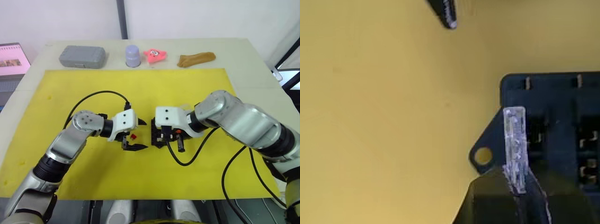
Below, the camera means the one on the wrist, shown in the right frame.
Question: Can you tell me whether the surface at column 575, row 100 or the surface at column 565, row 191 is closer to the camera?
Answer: the surface at column 565, row 191

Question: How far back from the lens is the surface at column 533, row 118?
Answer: 4.8in

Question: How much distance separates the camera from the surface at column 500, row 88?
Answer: 5.1in

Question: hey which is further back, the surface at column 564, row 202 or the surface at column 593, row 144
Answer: the surface at column 593, row 144

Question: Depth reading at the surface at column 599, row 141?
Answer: 4.6in

